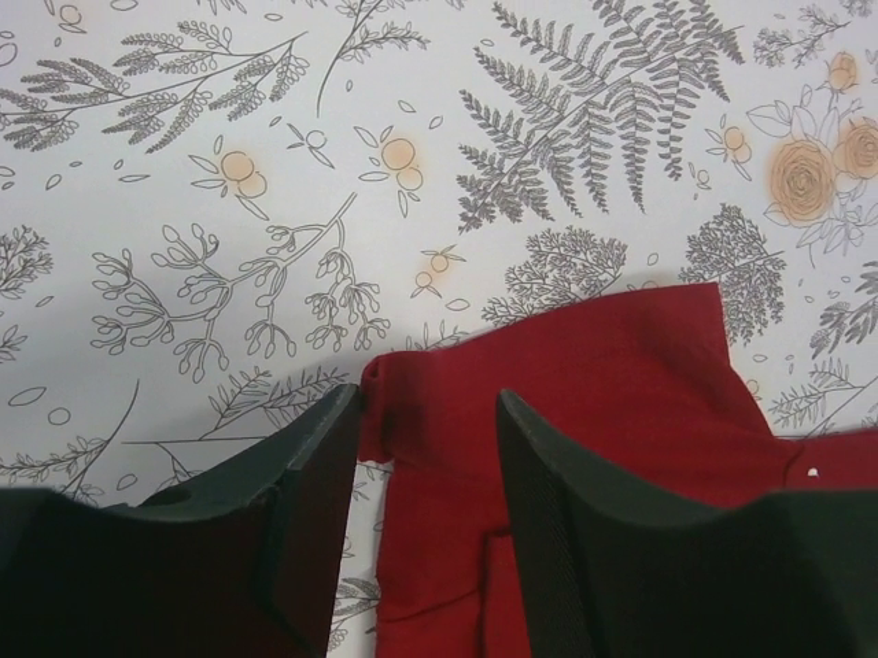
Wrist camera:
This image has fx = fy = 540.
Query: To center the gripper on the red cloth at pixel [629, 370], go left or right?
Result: Right
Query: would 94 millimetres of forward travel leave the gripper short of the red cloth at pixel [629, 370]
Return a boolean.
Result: False
